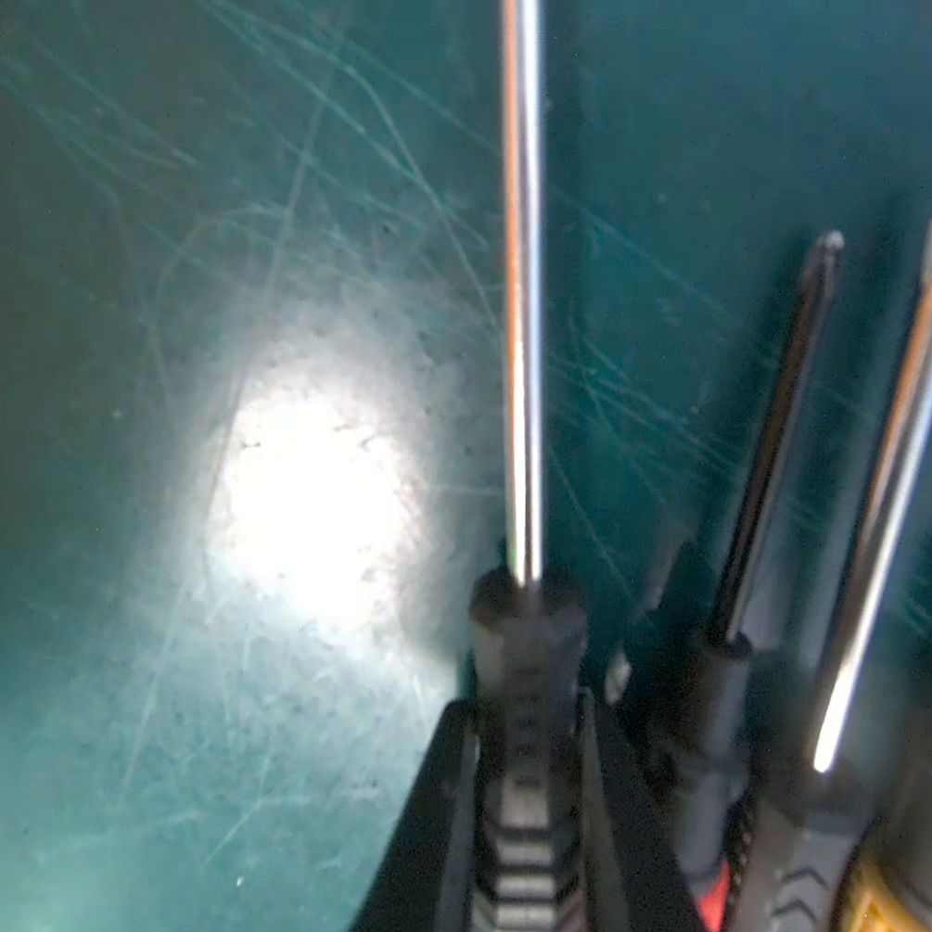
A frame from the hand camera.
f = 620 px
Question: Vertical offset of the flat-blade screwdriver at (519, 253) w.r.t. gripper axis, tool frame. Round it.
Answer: Should be 7 cm up.

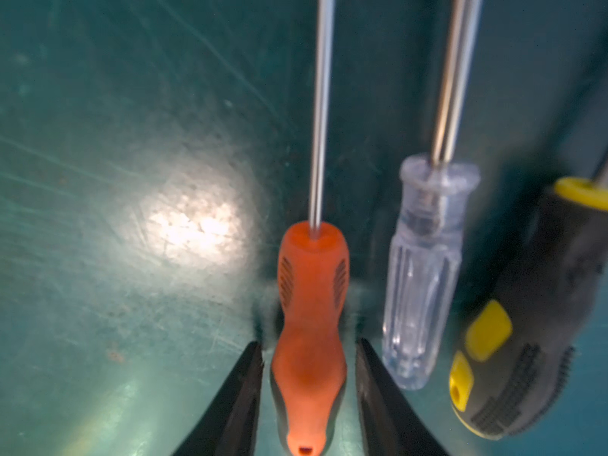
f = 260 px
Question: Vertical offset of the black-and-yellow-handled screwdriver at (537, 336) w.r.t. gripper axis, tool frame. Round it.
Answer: Should be 4 cm up.

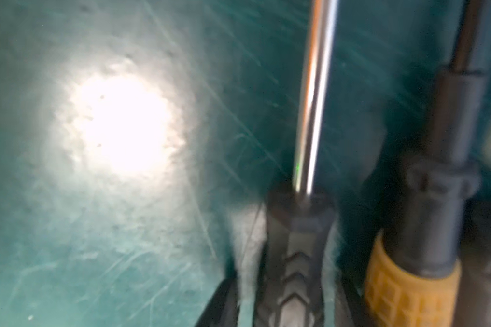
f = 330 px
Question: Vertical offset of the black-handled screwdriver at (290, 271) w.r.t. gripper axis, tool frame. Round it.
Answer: Should be 3 cm up.

